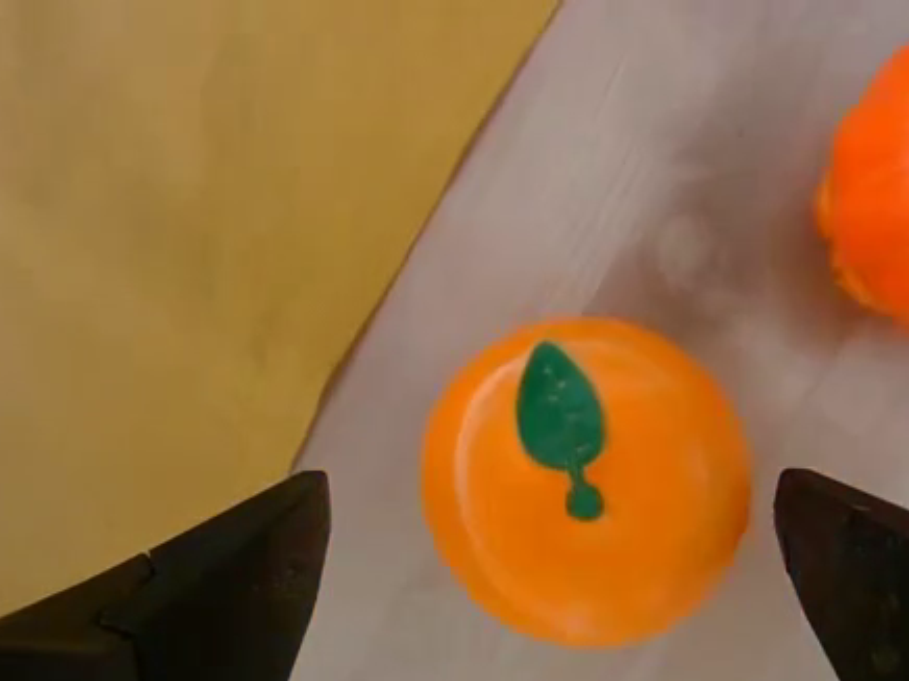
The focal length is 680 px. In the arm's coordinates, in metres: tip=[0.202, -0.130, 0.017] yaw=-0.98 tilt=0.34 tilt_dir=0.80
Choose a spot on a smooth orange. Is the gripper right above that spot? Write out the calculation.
Smooth orange: at (582, 507)
Going straight down, the gripper lands at: (535, 499)
Gap right in the picture ≈ 0.006 m
Gap up in the picture ≈ 0.003 m
Picture right, in the arm's axes = (cos(yaw), sin(yaw)) = (cos(-0.98), sin(-0.98)) = (0.557, -0.830)
Picture up, in the arm's axes = (-sin(yaw), cos(yaw)) = (0.830, 0.557)
Move = gap right × picture right + gap up × picture up = 0.006 × (0.557, -0.830) + 0.003 × (0.830, 0.557) = (0.006, -0.003) m
Target = tip + move = (0.202, -0.130) + (0.006, -0.003) = (0.208, -0.133) m
Length of the move = √(0.006² + (-0.003)²) = 0.007 m
Lined up (within 0.02 m)? 0.007 < 0.02, so yes
